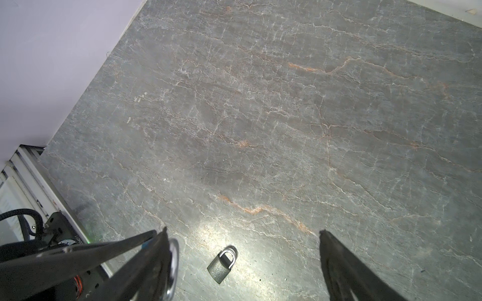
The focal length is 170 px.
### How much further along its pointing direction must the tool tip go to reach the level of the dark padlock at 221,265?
110 mm

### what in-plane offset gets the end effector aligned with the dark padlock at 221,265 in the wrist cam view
Left: 36 mm, down: 214 mm

